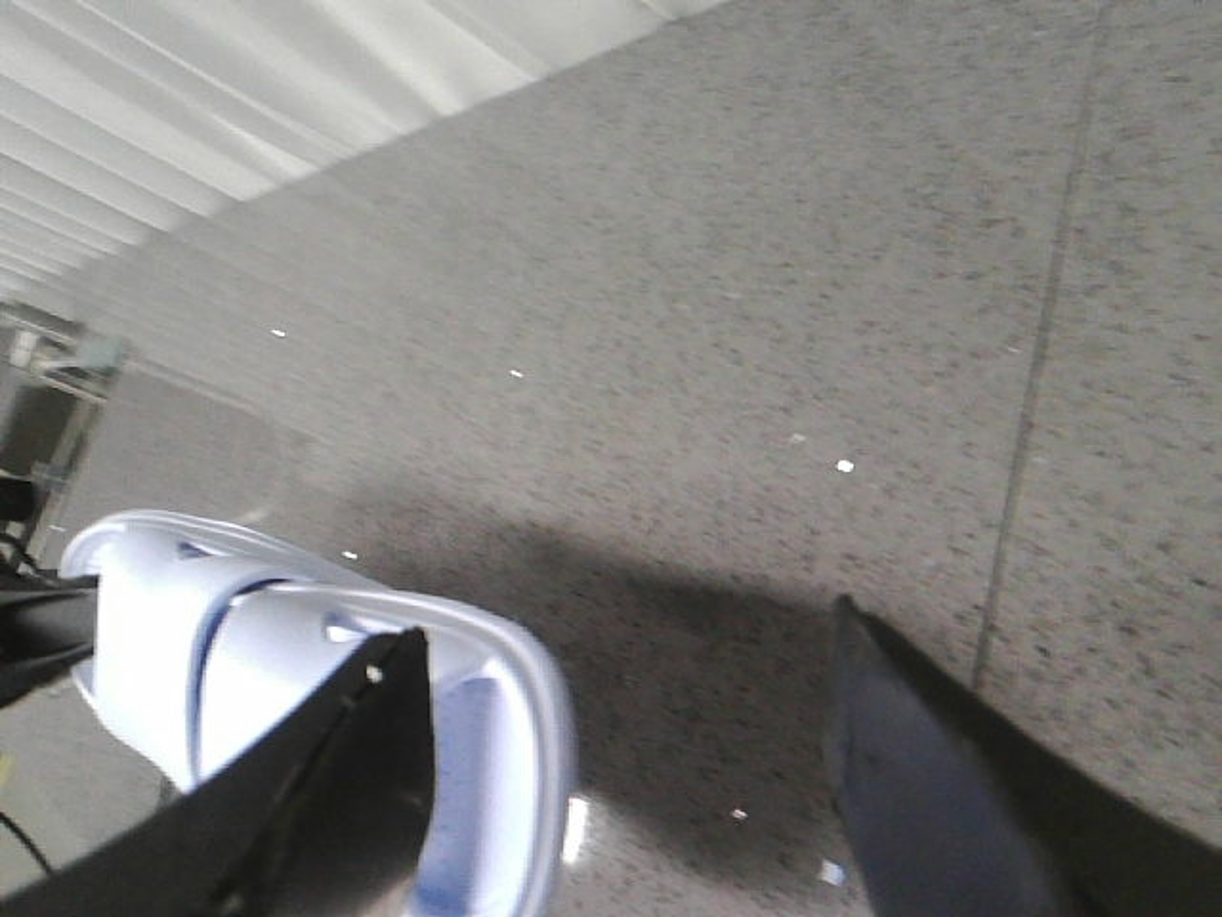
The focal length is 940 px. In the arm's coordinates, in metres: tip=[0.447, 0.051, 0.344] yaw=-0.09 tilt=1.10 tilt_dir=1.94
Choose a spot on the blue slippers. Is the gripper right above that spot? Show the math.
Blue slippers: at (212, 640)
Going straight down, the gripper lands at: (1179, 874)
Gap right in the picture ≈ -0.224 m
Gap up in the picture ≈ 0.077 m
Picture right, in the arm's axes = (cos(yaw), sin(yaw)) = (cos(-0.09), sin(-0.09)) = (0.996, -0.090)
Picture up, in the arm's axes = (-sin(yaw), cos(yaw)) = (0.090, 0.996)
Move = gap right × picture right + gap up × picture up = -0.224 × (0.996, -0.090) + 0.077 × (0.090, 0.996) = (-0.216, 0.097) m
Goal = tip + move = (0.447, 0.051) + (-0.216, 0.097) = (0.231, 0.148) m
Length of the move = √((-0.216)² + 0.097²) = 0.237 m
Lined up (within 0.02 m)? 0.237 ≥ 0.02, so no
